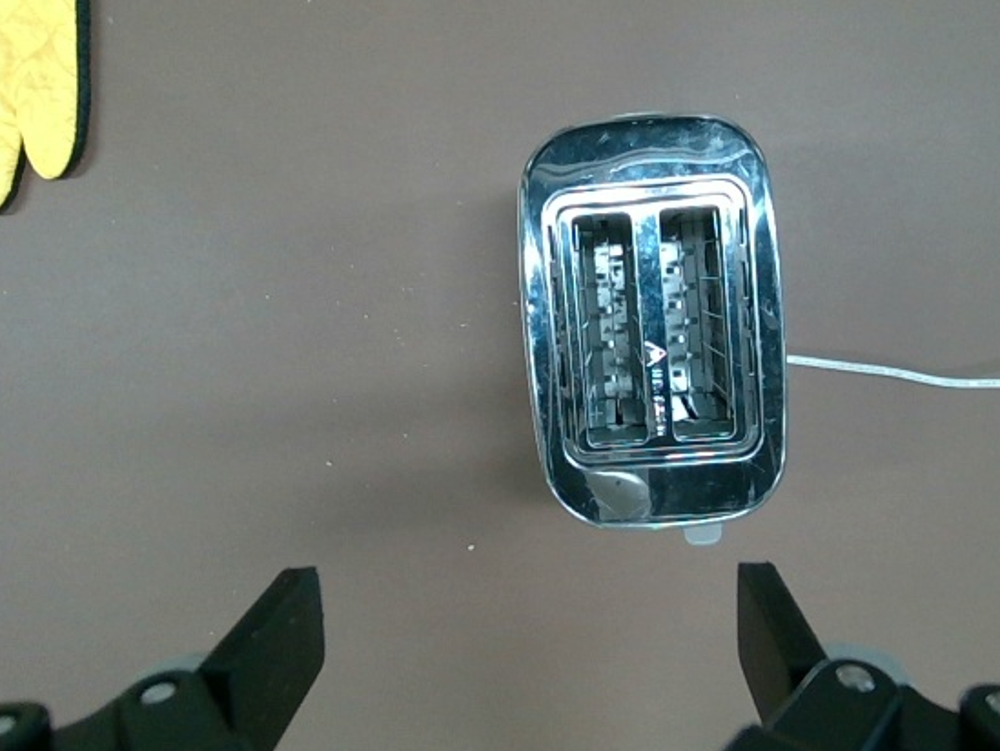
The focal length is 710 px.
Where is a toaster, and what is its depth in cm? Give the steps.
Pixel: (651, 336)
Edge pixels: (639, 117), (666, 525)
Size in the image = sqrt((666 - 639)^2 + (525 - 117)^2) = 409 px
Actual size: about 24.1 cm
Distance from the camera = focal length * actual size / size in the image = 710 * 24.1 / 409 = 41.8 cm
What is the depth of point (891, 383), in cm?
59.0
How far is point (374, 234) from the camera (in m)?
0.603
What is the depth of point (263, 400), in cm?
61.5
